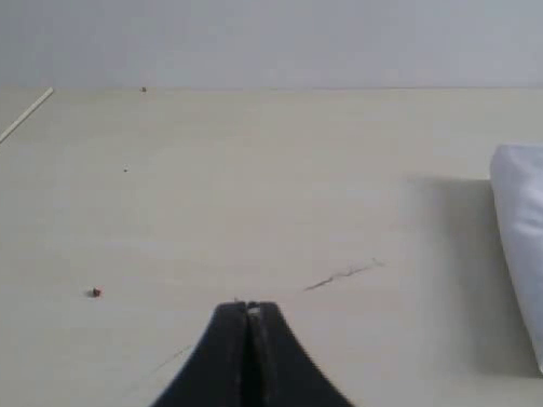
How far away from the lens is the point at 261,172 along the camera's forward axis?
20.41 inches

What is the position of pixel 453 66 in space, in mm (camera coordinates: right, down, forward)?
(218, -164, 654)

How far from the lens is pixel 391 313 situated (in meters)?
0.363

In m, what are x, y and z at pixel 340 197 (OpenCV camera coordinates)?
(0.062, -0.006, 0.479)

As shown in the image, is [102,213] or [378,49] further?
[378,49]

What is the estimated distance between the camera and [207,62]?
2.188ft

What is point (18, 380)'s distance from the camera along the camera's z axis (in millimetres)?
324

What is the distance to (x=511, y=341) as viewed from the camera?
343mm

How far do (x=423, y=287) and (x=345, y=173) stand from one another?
6.33 inches

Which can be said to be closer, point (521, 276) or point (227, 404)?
point (227, 404)

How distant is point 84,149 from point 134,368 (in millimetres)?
309

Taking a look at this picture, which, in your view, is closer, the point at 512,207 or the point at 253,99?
the point at 512,207

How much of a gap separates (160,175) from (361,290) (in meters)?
0.238

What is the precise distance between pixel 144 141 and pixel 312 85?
0.232 m

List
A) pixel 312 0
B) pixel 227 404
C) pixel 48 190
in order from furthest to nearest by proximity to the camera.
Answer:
1. pixel 312 0
2. pixel 48 190
3. pixel 227 404

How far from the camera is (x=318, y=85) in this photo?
678 millimetres

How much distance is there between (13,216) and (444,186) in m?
0.388

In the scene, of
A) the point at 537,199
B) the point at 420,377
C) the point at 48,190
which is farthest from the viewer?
the point at 48,190

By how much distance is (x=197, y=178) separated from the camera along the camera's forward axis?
51.0 cm

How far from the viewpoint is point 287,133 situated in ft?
1.918

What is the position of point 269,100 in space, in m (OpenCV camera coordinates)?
(-0.003, -0.127, 0.655)

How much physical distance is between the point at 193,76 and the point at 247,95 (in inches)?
2.98

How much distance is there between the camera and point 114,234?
442mm
